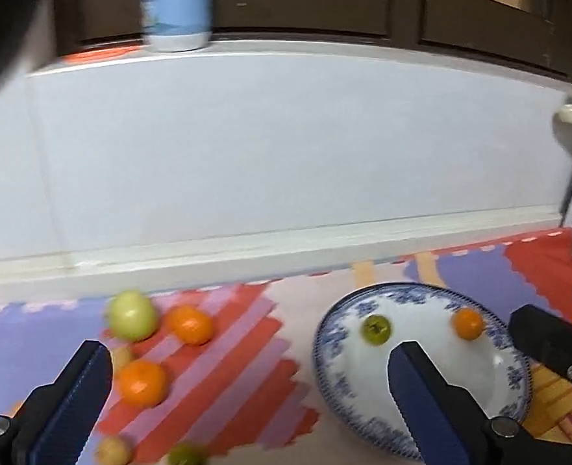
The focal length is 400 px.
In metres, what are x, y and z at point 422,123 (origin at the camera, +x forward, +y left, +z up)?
(0.402, -0.149, 0.117)

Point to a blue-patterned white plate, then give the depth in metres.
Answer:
[508,381], 0.315 metres

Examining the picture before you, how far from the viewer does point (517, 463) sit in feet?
0.195

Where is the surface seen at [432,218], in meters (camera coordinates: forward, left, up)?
(0.476, -0.183, 0.018)

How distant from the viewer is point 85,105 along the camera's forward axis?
11.74 inches

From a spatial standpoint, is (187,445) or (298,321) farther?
(298,321)

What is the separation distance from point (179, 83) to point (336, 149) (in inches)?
6.52

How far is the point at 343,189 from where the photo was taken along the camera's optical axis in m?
0.418

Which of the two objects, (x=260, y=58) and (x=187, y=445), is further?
(x=260, y=58)

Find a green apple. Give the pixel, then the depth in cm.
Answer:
[132, 314], 33.4 cm

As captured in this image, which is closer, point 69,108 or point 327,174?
point 69,108

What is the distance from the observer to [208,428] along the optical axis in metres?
0.277

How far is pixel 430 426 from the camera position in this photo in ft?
0.269

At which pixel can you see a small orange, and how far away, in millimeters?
(469,323), 363 millimeters

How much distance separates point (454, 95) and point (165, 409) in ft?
1.377

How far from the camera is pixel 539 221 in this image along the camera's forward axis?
528 millimetres

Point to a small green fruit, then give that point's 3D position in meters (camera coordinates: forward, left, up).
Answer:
[188,459], at (0.233, 0.063, -0.154)

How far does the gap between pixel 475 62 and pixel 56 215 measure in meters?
0.512

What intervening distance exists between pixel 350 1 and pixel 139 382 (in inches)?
16.57

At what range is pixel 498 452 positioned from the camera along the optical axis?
0.213ft

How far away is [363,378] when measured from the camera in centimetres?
32.6
